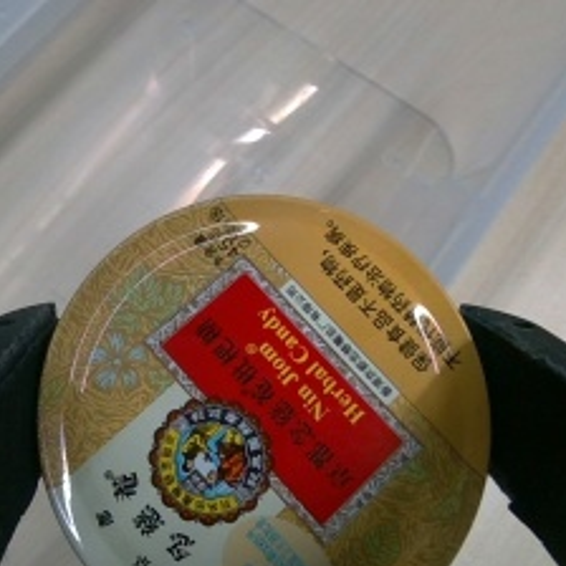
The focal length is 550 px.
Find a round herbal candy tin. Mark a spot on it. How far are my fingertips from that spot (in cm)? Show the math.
Where the fingertips would meet: pixel (257, 334), depth ≈ 11.2 cm
Round herbal candy tin: pixel (264, 413), depth ≈ 7.9 cm
Ahead = object depth − fingertip depth = 7.9 − 11.2 = -3.3 cm
Right of the fingertips ≈ -0.2 cm
Down from the fingertips ≈ 0.9 cm
Straight-line distance = √(ahead² + right² + down²) = √((-3.3)² + (-0.2)² + 0.9²) = 3.4 cm
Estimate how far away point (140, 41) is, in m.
0.266
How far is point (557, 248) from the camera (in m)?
0.238
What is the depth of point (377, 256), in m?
0.083
